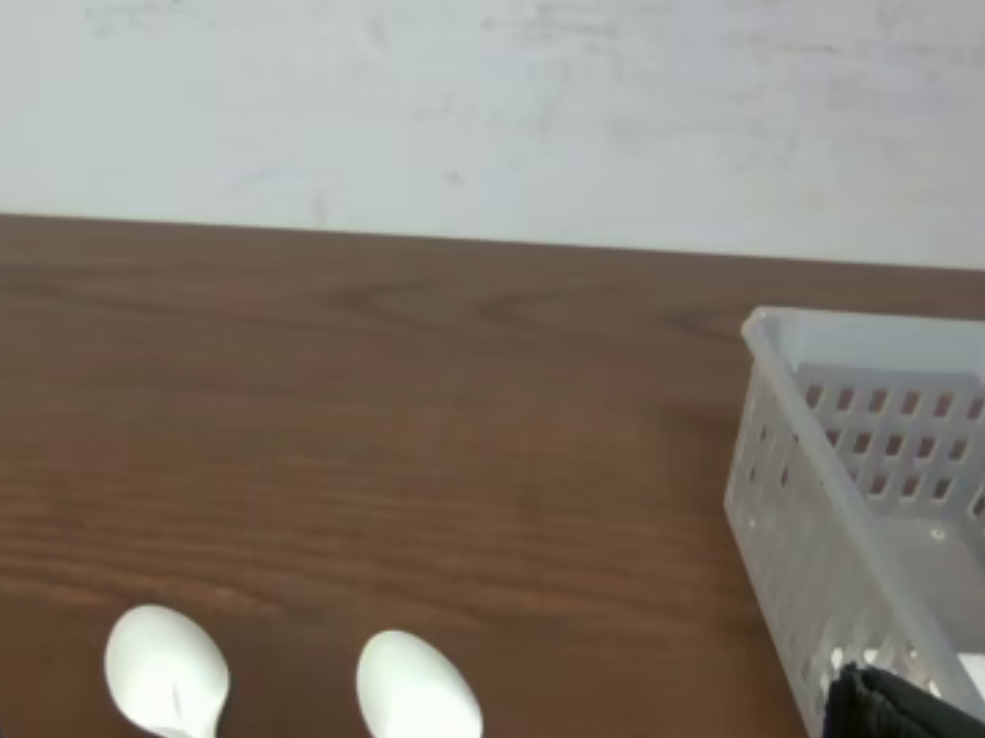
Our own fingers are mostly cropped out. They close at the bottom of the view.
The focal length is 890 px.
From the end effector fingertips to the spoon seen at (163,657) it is 22.2cm.
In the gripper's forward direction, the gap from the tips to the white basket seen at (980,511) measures 24.9cm.
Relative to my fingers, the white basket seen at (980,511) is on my right.
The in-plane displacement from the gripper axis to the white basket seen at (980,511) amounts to 24.9cm right and 13.6cm down.
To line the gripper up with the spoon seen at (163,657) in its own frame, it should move 7.8cm left and 13.5cm down.
